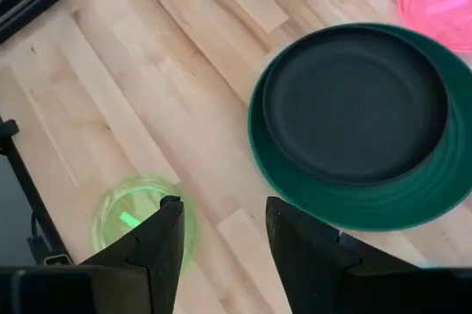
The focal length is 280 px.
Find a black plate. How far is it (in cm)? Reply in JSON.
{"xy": [355, 94], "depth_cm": 34.7}
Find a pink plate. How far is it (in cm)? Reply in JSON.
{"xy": [445, 20], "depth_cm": 39.3}
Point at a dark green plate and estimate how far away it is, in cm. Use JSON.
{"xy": [414, 196], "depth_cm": 30.8}
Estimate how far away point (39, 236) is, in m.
0.404
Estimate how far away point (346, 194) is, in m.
0.321
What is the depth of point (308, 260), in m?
0.075
